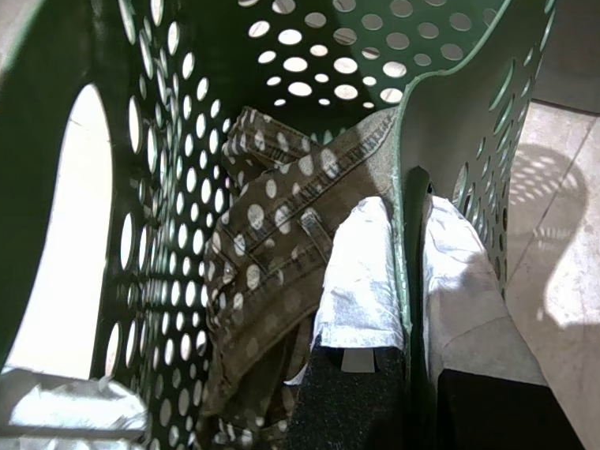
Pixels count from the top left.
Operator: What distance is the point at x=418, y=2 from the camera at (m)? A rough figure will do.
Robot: 0.22
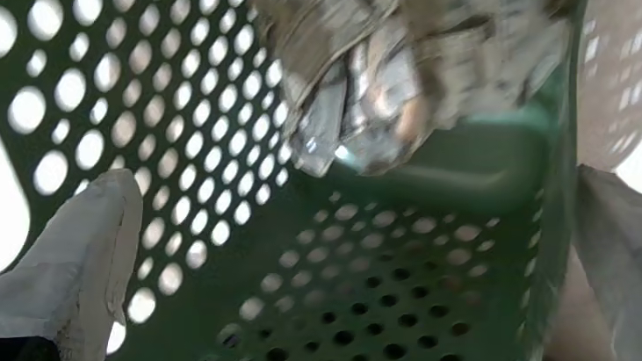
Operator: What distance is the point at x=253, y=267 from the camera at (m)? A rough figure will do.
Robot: 0.44
